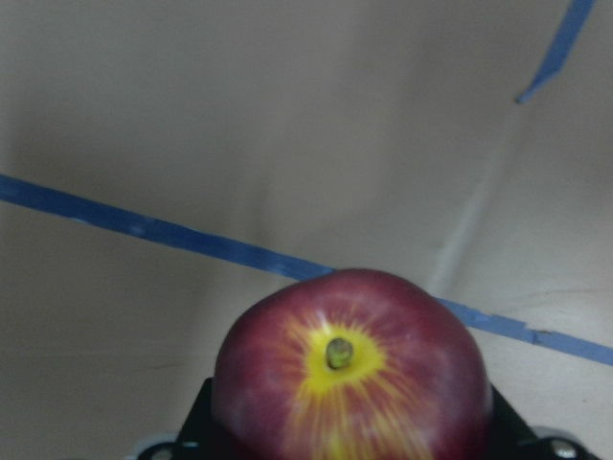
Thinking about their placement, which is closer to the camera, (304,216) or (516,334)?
(304,216)

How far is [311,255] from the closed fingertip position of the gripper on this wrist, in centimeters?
5.2

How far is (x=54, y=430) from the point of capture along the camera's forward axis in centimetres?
18.4

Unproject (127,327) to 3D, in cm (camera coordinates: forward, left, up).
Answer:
(17.4, 7.1, -3.7)

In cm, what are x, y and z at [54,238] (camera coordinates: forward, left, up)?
(15.9, 9.1, -0.2)

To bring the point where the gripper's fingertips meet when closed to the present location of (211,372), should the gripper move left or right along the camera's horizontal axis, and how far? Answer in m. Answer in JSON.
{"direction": "left", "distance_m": 0.054}

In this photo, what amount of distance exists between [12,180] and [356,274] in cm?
12.1

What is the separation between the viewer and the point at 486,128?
171 mm

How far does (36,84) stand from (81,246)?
2.22 inches

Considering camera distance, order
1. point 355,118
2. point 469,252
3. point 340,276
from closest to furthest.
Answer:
point 340,276, point 355,118, point 469,252

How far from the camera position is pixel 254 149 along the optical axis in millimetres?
160

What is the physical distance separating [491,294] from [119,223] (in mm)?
156

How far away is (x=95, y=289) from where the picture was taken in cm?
16.7

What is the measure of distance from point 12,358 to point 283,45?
0.156 metres

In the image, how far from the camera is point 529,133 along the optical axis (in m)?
0.175

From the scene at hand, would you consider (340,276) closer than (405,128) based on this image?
Yes

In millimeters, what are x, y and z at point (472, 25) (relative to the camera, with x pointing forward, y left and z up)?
(159, -59, 74)

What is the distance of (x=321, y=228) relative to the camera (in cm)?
17.4

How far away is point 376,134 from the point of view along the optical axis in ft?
0.543

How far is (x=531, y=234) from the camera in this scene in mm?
189

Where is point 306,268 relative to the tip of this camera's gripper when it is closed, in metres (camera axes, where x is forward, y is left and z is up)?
(0.018, 0.013, 0.043)

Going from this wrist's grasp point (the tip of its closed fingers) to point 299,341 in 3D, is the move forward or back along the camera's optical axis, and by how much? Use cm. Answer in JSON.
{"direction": "back", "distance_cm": 3.5}

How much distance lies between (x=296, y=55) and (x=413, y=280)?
101mm

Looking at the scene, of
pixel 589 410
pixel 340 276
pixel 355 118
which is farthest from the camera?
pixel 589 410

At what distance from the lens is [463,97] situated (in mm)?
166

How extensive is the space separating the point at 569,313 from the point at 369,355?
13.5 cm
